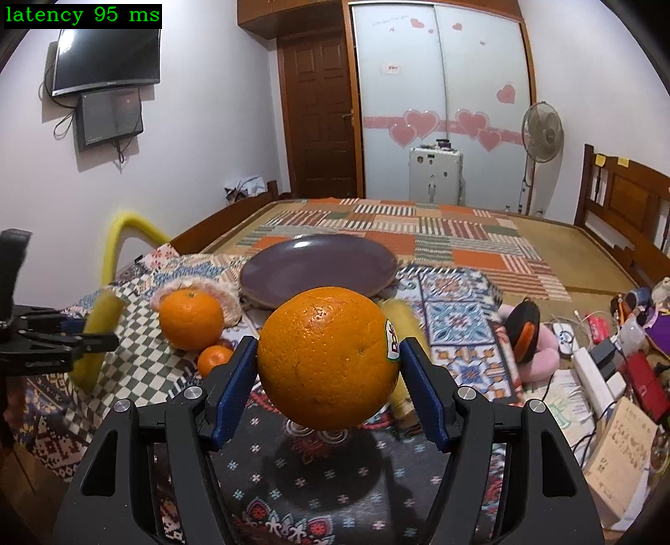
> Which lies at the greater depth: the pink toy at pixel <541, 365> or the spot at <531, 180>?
The spot at <531, 180>
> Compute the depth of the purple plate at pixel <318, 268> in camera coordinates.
About 340 mm
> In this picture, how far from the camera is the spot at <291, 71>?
About 2162 mm
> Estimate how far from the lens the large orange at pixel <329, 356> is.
About 93 mm
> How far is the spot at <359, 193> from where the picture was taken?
About 2134 mm
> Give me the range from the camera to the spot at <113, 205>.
About 967 mm
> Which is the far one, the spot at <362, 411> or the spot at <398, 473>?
The spot at <398, 473>
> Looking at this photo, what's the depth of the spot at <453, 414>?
About 66 mm
